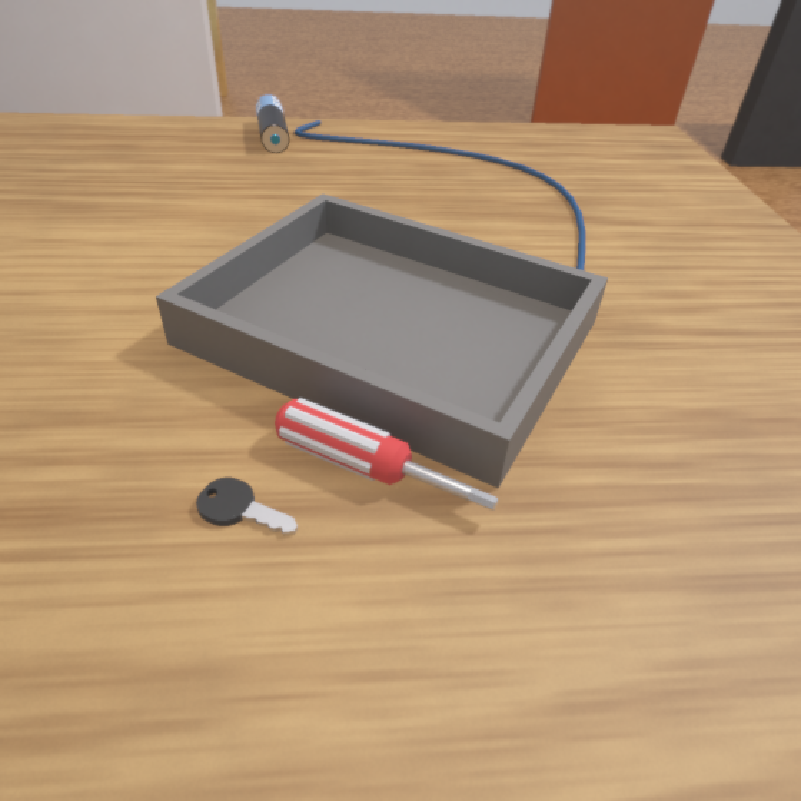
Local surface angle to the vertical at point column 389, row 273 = 90°
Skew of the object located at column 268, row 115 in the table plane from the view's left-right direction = 77°
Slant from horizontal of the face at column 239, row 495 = 0°
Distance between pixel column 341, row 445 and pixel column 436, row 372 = 7 cm
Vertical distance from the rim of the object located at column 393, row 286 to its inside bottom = 2 cm
